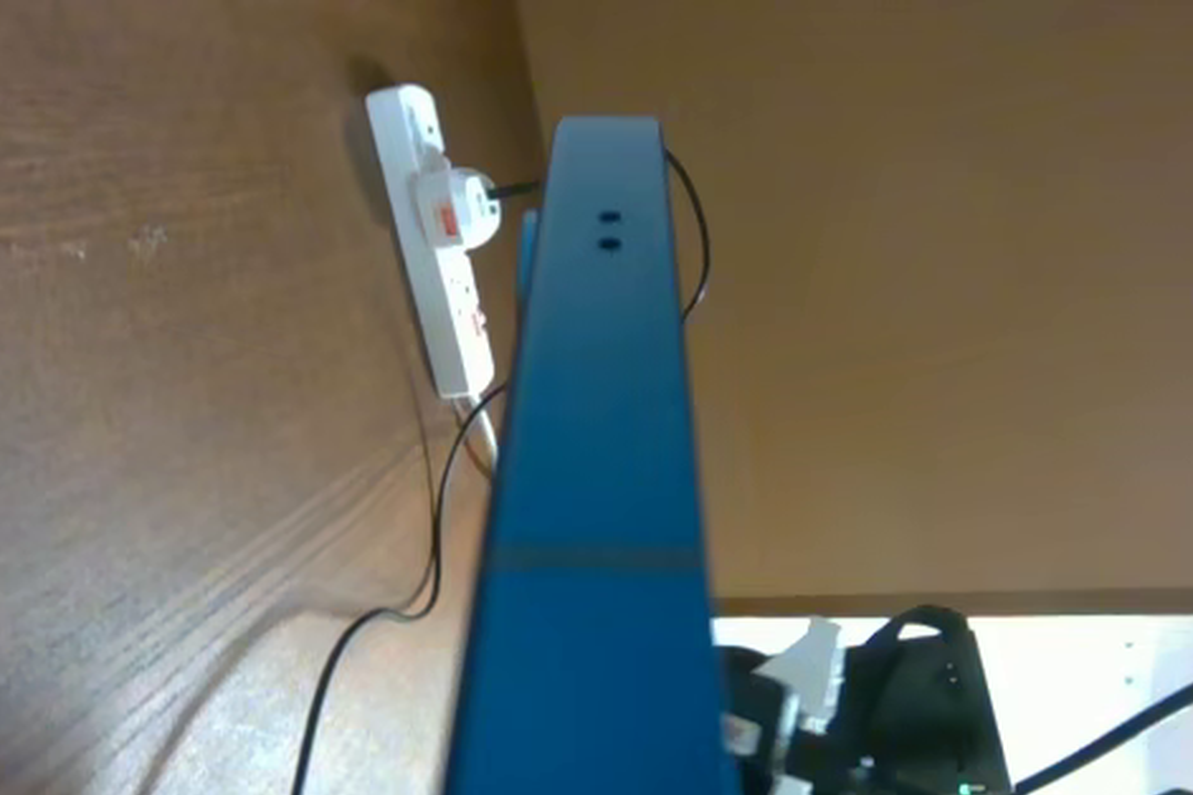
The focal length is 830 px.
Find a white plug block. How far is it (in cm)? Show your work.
Pixel: (401, 110)
Opposite edges: (416, 87), (486, 385)
Span in pixels = √((486 − 416)² + (385 − 87)²) = 306 px
Real span ≈ 20.5 cm
Depth = focal length × real span ÷ span in pixels = 830 × 20.5 ÷ 306 = 55.6 cm
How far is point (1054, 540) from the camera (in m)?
0.92
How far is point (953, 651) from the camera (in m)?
0.29
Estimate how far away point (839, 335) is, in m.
0.89
